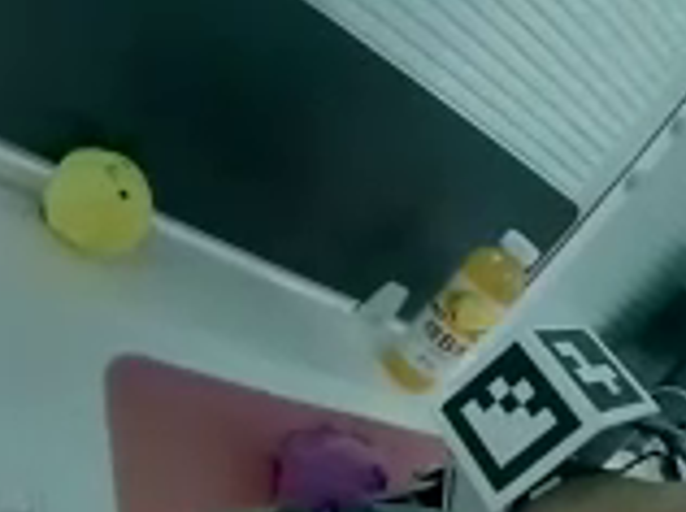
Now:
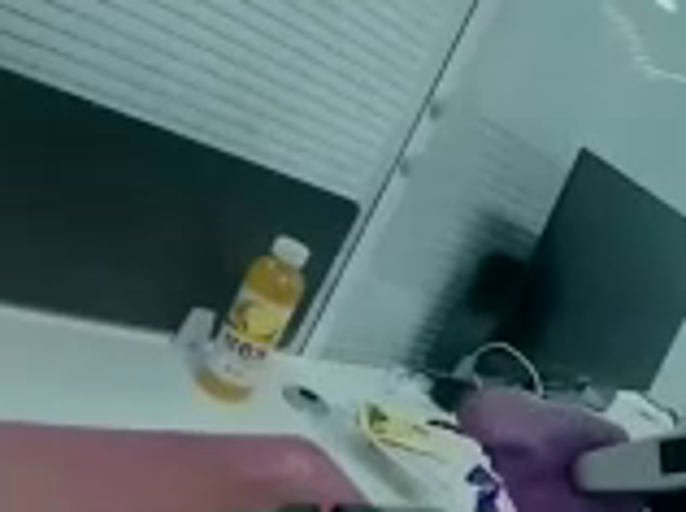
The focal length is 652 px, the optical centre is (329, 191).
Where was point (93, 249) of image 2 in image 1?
[308, 199]
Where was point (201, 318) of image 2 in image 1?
[393, 295]
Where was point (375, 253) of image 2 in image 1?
[570, 266]
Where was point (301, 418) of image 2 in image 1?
hidden
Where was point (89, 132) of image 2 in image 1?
[343, 72]
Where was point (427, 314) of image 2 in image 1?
[593, 337]
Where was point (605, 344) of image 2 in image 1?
out of view
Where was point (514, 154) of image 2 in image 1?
out of view
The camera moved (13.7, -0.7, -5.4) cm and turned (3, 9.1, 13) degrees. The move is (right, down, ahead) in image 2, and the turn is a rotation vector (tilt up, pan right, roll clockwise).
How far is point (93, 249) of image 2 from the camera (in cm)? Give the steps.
In image 1: (308, 199)
Lens distortion: too large to triangulate
Estimated depth ≈ 66.9 cm
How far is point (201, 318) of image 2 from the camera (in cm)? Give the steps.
In image 1: (393, 295)
Lens distortion: small
With the camera's turn undone = (393, 295) rotated by (-3, -9.1, -13) degrees = (316, 324)
Parallax in x = 316 - 201 = 115 px
Pixels from centre = 316 - 329 = -13 px
Depth = (focal length × move right - pixels from centre × move ahead) / parallax = (652 × 13.7 - (-13) × (-5.4)) / 115 = (8932.4 - 70.2) / 115 = 8862.2 / 115 = 77.1 cm
